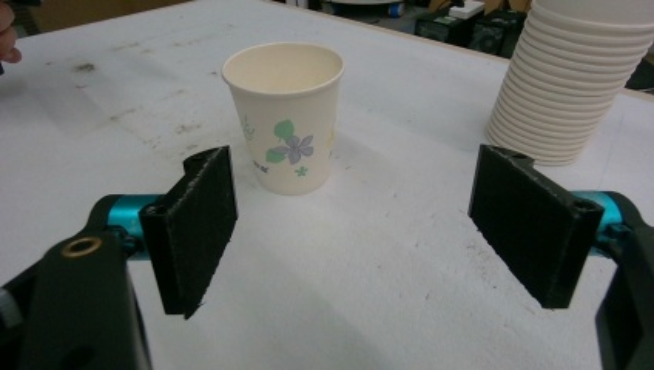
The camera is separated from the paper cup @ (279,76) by twenty-two centimetres.
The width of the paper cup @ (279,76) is six centimetres.
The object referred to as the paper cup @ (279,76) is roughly ten centimetres long.
